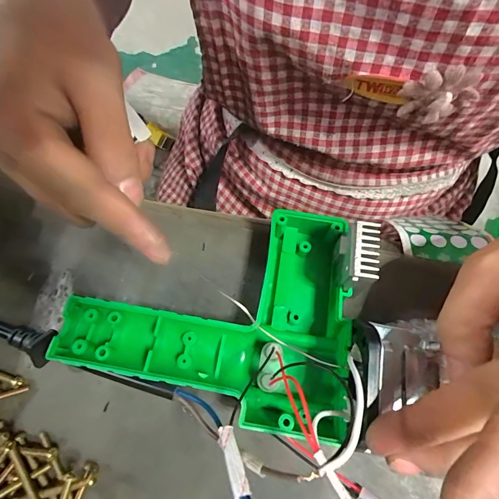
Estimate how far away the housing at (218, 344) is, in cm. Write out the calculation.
Opposite edges: (50, 344), (352, 342)
True span ≈ 17.4 cm
Span in the image = √((352 − 50)² + (344 − 342)²) = 302 px
Focal length ≈ 310 px
Distance = focal length × true span / span in the image = 310 × 17.4 / 302 = 17.9 cm
